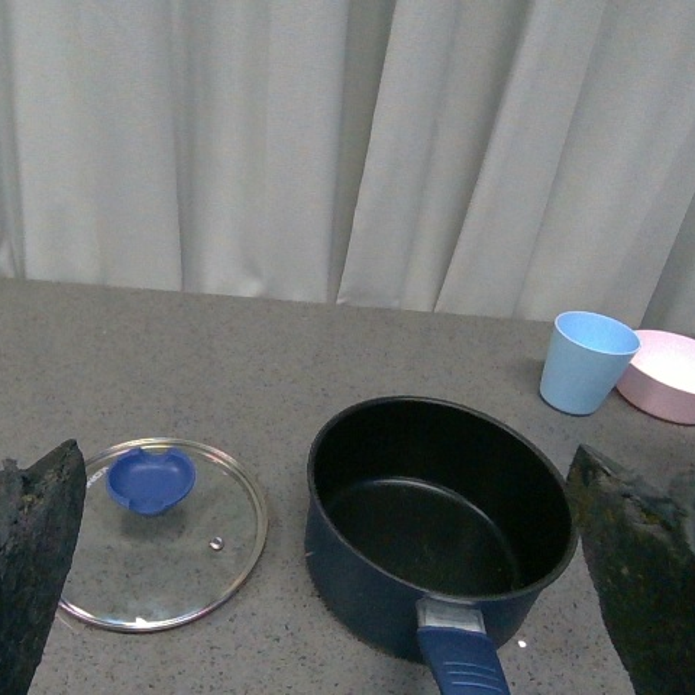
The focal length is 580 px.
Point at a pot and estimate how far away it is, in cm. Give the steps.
Pixel: (440, 529)
Edge pixels: (373, 644), (483, 414)
Apparent size = sqrt((483 - 373)**2 + (644 - 414)**2) = 255 px
Real size ~ 17.5 cm
Depth = focal length * real size / apparent size = 580 * 17.5 / 255 = 39.8 cm
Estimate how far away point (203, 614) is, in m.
0.37
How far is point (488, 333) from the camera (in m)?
0.70
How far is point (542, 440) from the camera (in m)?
0.54
